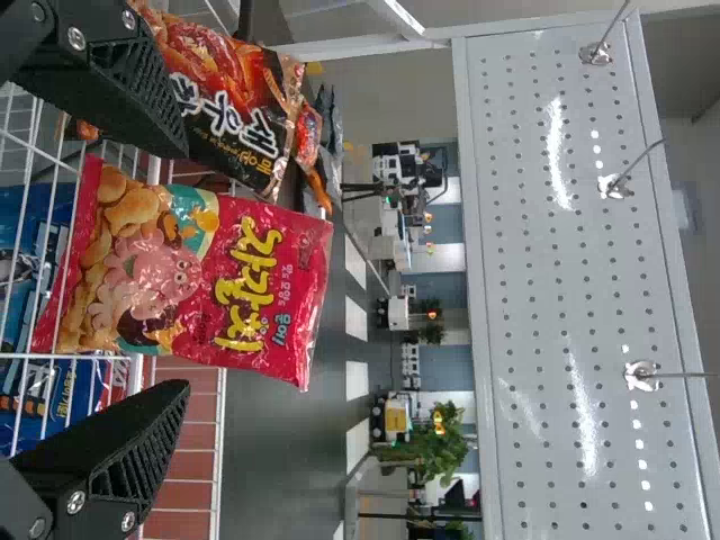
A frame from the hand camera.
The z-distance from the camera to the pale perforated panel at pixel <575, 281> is 40.3 centimetres.
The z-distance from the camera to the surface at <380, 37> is 49.0 centimetres.
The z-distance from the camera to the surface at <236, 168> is 44.0 centimetres.
